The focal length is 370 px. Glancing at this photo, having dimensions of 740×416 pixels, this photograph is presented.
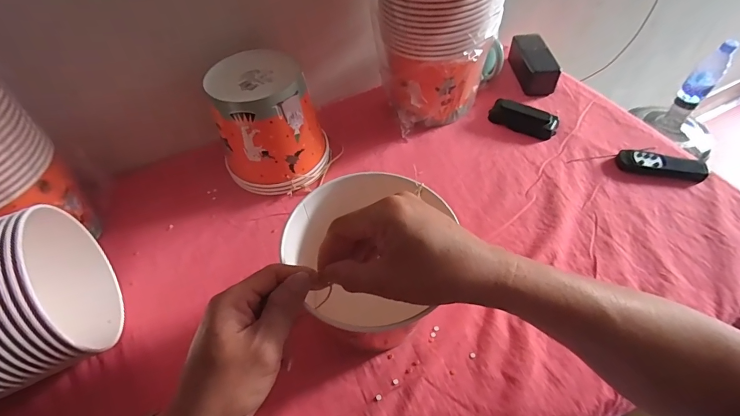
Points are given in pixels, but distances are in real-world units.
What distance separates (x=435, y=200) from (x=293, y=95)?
24.7 centimetres

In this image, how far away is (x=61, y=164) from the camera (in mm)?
473

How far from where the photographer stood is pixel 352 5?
0.711m

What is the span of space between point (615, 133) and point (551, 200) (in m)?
0.199

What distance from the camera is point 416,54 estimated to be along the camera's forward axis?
1.707ft

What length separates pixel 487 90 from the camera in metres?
0.677

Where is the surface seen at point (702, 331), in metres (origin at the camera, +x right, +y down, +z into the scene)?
(0.252, 0.094, 0.284)

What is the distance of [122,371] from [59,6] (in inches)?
19.56

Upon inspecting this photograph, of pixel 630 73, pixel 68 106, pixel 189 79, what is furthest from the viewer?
pixel 630 73

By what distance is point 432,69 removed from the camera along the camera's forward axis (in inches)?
21.75

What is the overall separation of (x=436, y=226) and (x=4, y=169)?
44.2cm

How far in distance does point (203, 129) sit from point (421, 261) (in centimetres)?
55.5

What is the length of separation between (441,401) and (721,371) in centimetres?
22.8

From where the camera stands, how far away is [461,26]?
1.610 feet

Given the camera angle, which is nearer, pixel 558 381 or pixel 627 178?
pixel 558 381

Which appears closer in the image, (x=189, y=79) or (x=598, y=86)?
(x=189, y=79)

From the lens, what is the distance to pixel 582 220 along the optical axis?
0.510m

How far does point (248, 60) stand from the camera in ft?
1.741

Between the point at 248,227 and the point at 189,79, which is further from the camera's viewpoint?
the point at 189,79

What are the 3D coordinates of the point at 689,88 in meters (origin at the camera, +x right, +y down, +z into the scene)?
(0.903, -0.339, 1.059)

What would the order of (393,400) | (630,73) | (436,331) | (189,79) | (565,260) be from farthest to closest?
(630,73) → (189,79) → (565,260) → (436,331) → (393,400)

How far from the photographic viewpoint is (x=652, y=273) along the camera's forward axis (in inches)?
18.11

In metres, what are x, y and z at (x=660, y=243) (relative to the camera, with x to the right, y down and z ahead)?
(0.375, 0.046, 0.483)
